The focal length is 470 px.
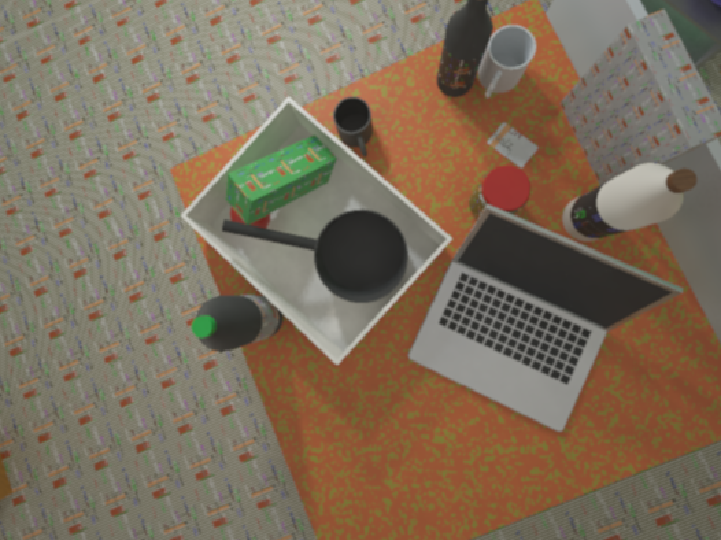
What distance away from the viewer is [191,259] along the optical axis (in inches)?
63.96

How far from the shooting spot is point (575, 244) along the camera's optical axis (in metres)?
0.746

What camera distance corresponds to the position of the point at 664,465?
149.0 cm

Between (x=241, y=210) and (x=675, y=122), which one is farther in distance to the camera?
(x=241, y=210)

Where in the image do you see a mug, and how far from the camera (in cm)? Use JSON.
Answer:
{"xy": [354, 119], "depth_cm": 96.8}

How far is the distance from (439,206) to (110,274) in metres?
1.269

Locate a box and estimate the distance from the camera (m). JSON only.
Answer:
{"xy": [642, 102], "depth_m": 0.714}

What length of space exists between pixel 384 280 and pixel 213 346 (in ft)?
1.211

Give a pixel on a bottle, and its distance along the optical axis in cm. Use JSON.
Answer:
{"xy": [466, 40], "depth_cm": 76.0}

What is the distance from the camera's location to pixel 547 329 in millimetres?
912

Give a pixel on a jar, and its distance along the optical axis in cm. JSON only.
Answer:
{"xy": [500, 191], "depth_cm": 81.1}

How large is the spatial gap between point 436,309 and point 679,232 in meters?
0.529

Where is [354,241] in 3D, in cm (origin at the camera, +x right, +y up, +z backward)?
(-1.4, 5.6, -93.0)

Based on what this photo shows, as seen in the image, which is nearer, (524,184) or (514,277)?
(524,184)

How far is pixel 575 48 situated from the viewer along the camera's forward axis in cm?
103.7

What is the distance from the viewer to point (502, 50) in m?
0.941

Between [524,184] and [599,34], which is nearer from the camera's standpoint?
[524,184]

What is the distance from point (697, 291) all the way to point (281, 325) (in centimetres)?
87.3

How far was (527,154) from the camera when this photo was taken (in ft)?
3.096

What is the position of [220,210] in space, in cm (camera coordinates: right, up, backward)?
(-29.6, 12.5, -96.5)

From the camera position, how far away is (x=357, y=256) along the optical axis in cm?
93.4
